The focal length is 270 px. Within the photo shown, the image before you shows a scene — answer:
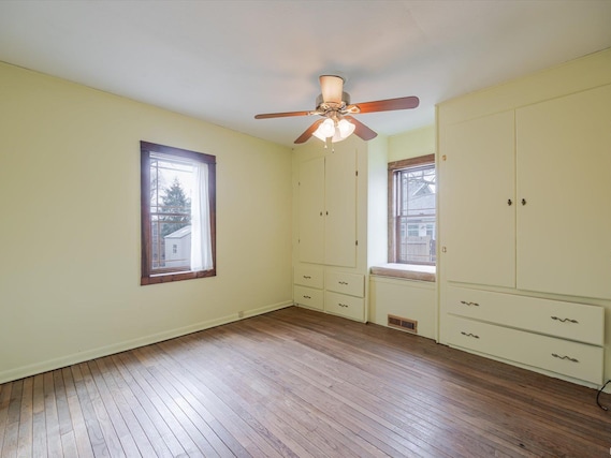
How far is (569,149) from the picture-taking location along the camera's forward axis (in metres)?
2.24

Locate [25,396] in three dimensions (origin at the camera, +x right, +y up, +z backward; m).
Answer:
(-2.05, -1.22, -1.86)

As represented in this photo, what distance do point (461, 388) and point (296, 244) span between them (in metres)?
2.79

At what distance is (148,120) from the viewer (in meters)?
2.80

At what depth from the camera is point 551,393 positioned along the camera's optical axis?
6.79 ft

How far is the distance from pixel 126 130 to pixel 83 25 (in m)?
1.09

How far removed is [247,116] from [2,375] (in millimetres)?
3209

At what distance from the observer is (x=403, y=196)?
3.85 metres

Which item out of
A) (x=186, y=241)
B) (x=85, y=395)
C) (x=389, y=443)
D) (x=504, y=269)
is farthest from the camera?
(x=186, y=241)

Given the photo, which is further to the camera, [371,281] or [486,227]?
[371,281]

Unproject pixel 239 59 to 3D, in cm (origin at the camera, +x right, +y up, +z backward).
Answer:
(-52, 132, -207)

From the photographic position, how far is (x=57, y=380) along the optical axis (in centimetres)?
207

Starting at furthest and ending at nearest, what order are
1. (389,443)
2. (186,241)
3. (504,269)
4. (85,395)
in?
(186,241) > (504,269) > (85,395) > (389,443)

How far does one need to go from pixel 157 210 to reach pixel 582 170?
3.85 m

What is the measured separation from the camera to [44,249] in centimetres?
219

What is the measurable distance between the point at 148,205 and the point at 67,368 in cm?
162

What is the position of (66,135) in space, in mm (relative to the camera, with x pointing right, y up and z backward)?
(-2146, 836, -2301)

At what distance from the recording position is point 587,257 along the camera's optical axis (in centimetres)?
217

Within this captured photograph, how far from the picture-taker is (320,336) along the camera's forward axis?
3093 mm

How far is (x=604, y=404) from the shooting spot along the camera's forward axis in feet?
6.39

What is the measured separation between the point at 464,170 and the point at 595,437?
2.10m

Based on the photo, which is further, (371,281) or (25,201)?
(371,281)

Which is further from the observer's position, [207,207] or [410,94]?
[207,207]
